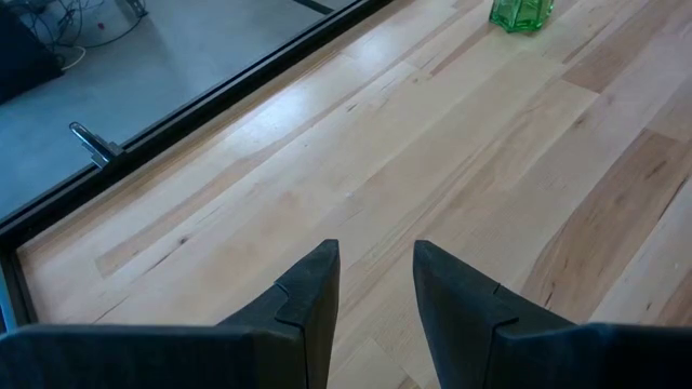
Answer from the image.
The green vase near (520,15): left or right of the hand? Hmm, right.
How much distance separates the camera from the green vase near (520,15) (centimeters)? It's roughly 38.1 cm from the lens.
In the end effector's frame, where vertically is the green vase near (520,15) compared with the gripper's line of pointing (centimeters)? About 11.4 cm up.
